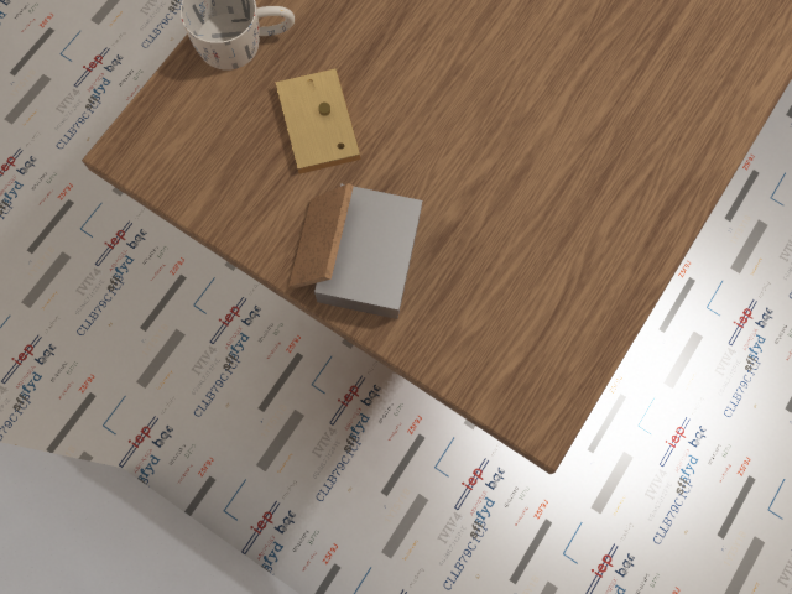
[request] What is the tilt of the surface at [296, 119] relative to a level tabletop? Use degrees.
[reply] 0
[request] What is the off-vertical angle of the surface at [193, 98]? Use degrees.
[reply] 90
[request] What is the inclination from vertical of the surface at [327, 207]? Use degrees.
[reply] 33
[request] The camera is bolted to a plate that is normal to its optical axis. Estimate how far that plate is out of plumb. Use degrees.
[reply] 75
